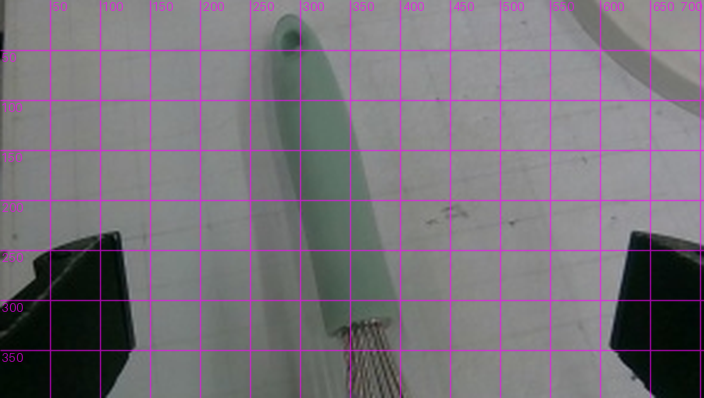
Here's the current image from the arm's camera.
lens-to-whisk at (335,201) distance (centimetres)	16.4
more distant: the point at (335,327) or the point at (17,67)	point at (17,67)
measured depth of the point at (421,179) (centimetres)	19.6
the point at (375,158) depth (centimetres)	19.9
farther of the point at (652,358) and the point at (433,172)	point at (433,172)
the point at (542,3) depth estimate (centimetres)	23.5
